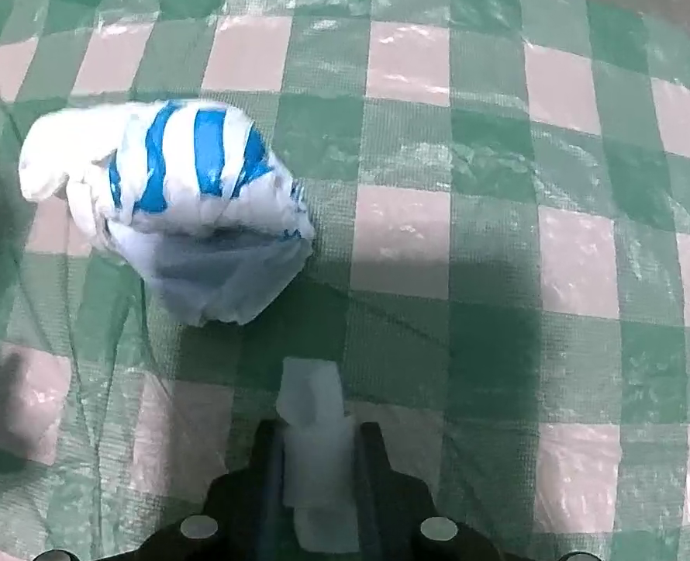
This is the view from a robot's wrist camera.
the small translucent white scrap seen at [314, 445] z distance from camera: 11.4 cm
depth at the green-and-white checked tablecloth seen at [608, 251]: 14.5 cm
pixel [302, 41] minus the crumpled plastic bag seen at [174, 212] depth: 6.2 cm
